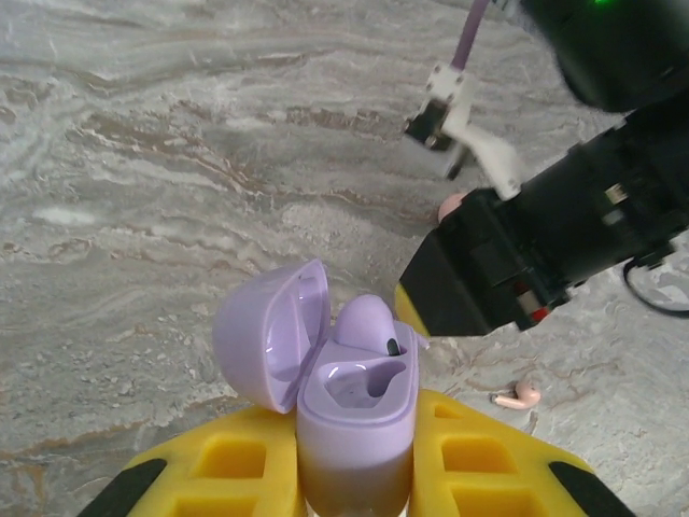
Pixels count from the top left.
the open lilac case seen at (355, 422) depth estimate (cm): 6.3
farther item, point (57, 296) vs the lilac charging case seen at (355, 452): point (57, 296)
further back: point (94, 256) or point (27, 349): point (94, 256)
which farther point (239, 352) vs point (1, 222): point (1, 222)
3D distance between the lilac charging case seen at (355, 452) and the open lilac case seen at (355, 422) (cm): 0.5
